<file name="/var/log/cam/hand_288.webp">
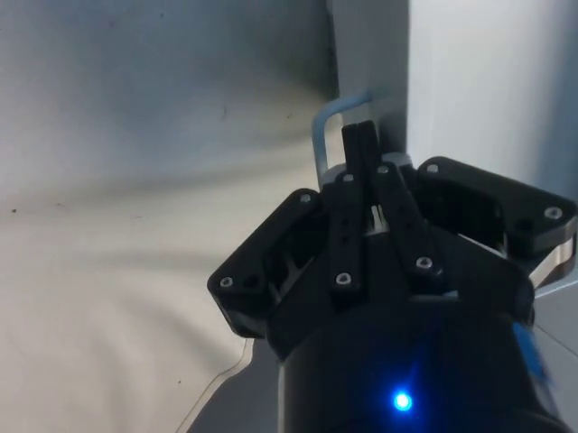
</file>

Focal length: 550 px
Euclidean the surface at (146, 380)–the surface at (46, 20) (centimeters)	41.3
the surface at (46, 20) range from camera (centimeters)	37.6
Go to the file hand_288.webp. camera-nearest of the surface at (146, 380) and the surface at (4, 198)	surface at (4, 198)
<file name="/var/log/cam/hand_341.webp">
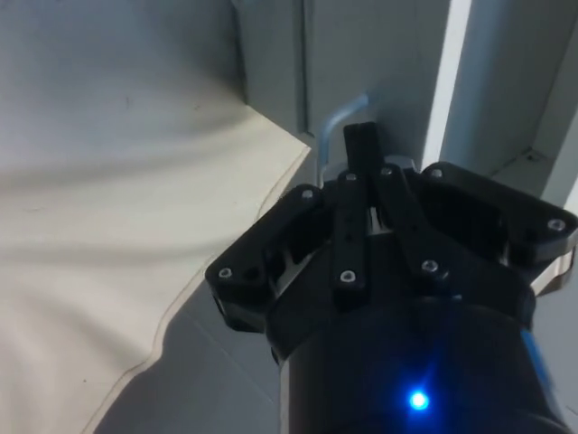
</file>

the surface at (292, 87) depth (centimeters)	49.9
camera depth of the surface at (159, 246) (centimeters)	62.2
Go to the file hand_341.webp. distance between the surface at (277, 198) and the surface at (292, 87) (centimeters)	25.0
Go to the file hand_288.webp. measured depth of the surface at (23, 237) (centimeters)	45.2
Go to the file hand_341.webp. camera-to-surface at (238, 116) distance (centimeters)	59.7
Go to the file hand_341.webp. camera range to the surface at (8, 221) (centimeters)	47.5
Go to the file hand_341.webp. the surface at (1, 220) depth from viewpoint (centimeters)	46.9
